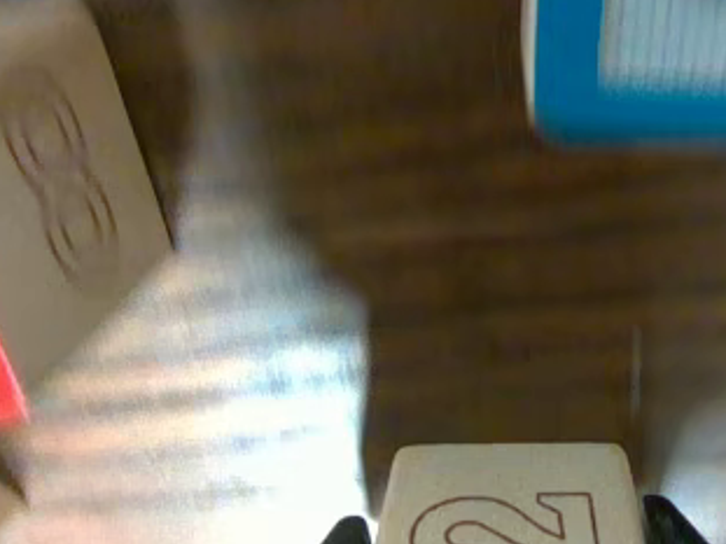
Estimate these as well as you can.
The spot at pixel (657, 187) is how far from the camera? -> Approximately 79 mm.
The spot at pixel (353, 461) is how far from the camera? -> Approximately 101 mm.
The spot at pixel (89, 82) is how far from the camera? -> Approximately 81 mm.
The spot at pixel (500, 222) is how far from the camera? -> Approximately 84 mm.
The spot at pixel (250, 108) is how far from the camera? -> Approximately 84 mm.
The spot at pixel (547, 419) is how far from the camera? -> Approximately 94 mm.
